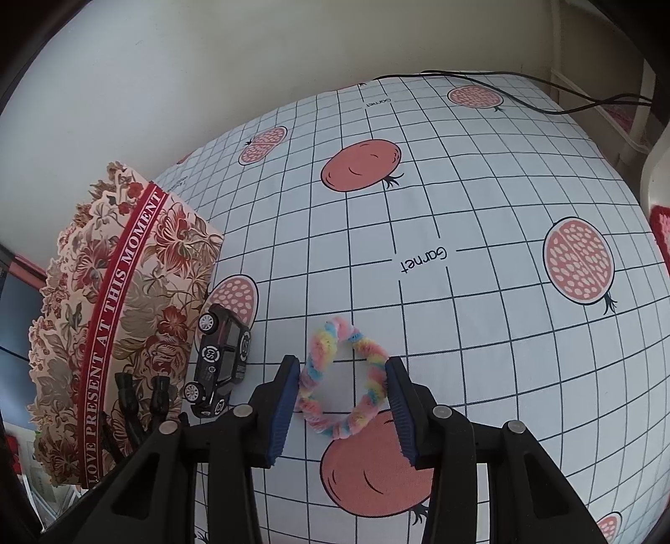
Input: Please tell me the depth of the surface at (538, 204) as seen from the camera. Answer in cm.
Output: 13.4 cm
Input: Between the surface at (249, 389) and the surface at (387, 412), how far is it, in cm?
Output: 8.8 cm
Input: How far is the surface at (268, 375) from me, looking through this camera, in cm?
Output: 15.2 cm
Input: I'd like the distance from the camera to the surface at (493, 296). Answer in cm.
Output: 12.6 cm
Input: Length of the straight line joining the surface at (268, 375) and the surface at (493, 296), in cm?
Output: 14.3 cm
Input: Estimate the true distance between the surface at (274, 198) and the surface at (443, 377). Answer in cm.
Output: 19.2 cm
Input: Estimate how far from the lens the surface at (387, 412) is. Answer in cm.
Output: 12.3 cm
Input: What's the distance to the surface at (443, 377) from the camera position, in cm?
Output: 12.1 cm
